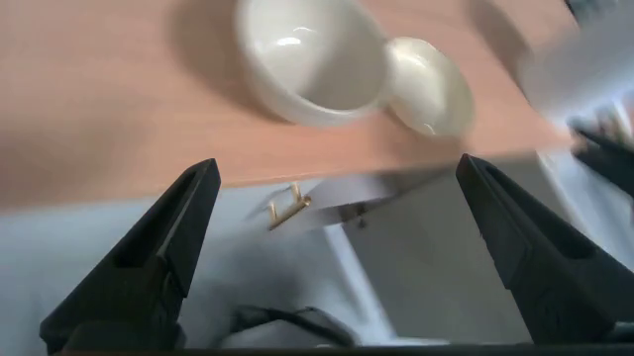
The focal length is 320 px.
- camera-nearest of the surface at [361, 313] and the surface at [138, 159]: surface at [138, 159]
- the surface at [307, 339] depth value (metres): 0.750
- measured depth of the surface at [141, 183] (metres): 0.224
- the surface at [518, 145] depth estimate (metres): 0.487
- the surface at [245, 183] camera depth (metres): 0.261
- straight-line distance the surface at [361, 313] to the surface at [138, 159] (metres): 1.076
